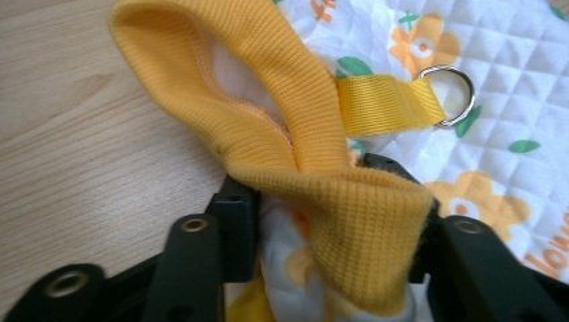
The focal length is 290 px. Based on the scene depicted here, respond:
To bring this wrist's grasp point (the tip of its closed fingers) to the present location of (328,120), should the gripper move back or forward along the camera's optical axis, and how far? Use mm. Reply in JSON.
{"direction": "back", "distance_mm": 32}

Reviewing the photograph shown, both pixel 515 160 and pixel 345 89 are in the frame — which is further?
pixel 515 160

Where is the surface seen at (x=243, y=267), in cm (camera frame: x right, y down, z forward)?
(-1.1, 2.8, 7.7)

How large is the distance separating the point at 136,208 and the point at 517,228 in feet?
0.45

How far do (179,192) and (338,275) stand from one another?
0.07 m

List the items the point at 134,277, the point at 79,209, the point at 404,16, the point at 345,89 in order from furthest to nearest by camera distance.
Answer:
1. the point at 404,16
2. the point at 79,209
3. the point at 345,89
4. the point at 134,277

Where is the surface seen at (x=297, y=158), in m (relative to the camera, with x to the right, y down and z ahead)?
(0.004, -0.001, 0.082)

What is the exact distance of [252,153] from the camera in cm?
8.1

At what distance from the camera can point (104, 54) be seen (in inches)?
5.16

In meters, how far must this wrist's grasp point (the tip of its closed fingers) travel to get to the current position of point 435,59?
0.07

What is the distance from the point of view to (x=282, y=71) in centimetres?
8.2

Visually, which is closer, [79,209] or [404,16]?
[79,209]

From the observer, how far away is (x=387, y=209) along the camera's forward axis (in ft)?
0.20

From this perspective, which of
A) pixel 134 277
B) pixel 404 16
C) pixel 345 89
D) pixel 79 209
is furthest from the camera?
pixel 404 16

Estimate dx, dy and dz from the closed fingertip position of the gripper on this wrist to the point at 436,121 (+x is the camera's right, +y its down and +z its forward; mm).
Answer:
(52, -24, 5)

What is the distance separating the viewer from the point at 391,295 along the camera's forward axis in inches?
2.50

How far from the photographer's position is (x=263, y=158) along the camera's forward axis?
0.08 meters

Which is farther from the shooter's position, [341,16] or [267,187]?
[341,16]

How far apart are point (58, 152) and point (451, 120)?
0.517ft

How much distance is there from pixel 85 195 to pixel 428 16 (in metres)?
0.15

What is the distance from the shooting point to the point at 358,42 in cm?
11.0

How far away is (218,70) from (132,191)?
5.6 centimetres

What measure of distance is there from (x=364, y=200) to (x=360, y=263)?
0.046 feet

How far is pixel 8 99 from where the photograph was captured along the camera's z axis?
120 mm

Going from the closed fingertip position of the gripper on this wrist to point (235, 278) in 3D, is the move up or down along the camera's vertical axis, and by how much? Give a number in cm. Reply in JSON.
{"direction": "down", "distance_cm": 2.4}

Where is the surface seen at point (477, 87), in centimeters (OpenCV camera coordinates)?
(7.7, -3.0, 11.6)

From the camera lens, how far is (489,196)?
4.29 inches
